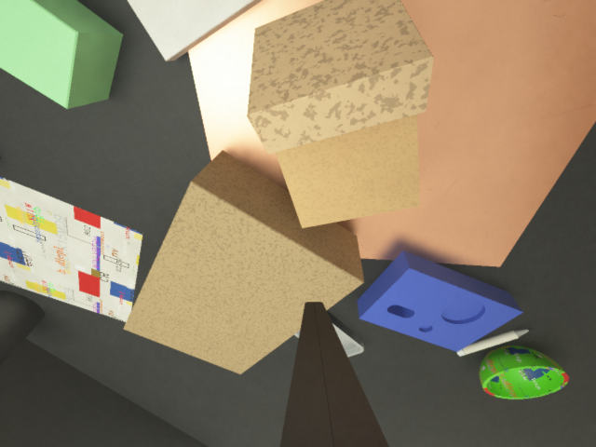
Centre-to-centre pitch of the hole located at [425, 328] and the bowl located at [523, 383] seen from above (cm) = 18
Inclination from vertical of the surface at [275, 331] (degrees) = 90
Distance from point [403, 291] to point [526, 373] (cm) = 28
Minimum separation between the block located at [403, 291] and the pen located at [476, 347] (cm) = 4
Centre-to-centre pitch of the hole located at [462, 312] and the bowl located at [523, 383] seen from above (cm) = 18
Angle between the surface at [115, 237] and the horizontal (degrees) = 0
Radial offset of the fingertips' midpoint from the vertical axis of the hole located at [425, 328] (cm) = 22
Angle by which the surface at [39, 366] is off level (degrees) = 90
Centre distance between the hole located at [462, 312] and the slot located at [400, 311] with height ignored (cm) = 6
